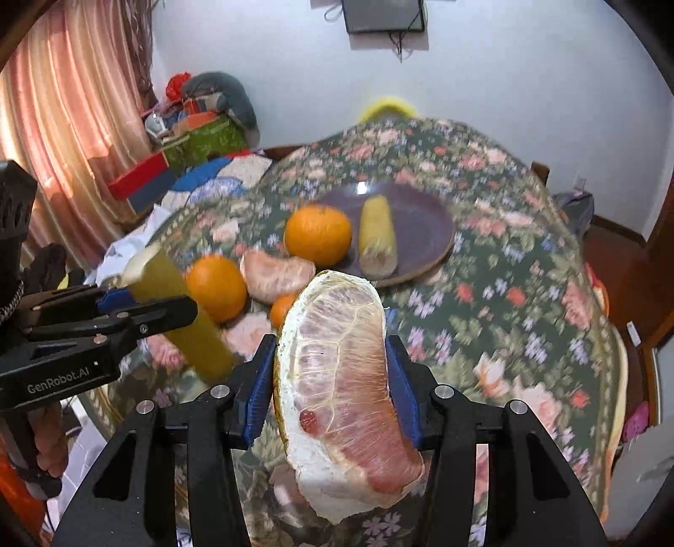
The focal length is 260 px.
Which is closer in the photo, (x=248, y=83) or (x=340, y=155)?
(x=340, y=155)

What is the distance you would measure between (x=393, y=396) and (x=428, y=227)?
0.754ft

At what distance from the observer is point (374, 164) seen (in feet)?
1.652

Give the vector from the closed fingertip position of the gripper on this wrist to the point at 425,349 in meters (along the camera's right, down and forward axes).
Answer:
(0.072, 0.017, 0.055)

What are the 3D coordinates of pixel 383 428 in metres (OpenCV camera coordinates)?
(0.021, 0.057, 0.087)

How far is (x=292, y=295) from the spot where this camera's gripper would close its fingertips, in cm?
10.2

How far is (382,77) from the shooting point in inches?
41.68

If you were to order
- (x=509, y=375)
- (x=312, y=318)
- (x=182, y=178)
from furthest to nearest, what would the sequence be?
(x=182, y=178)
(x=509, y=375)
(x=312, y=318)

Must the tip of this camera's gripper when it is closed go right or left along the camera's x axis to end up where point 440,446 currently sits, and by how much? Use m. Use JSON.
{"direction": "right", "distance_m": 0.027}

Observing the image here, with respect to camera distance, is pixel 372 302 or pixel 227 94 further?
pixel 227 94

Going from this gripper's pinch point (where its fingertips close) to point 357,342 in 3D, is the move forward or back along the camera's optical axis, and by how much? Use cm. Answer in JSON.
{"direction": "back", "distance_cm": 2.0}

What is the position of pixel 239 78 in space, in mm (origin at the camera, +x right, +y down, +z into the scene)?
(-587, -1311, 1251)

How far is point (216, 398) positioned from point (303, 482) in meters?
0.045

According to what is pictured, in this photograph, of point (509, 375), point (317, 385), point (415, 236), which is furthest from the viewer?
point (415, 236)

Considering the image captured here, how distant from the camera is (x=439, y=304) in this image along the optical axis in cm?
20.9

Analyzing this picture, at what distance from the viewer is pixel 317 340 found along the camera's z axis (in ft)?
0.346

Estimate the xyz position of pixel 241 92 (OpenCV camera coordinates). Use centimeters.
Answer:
(-55.0, -117.3, 126.3)

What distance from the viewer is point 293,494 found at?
11.8 centimetres

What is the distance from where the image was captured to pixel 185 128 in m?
1.176

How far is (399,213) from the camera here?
1.020 feet

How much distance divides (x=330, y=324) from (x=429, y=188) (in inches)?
15.19

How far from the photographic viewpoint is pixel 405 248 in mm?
266

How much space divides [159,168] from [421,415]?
49.67 inches

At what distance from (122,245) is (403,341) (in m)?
0.828

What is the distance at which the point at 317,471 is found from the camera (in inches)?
2.89

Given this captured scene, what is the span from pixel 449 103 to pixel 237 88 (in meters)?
1.248

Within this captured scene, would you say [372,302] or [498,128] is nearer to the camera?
[372,302]
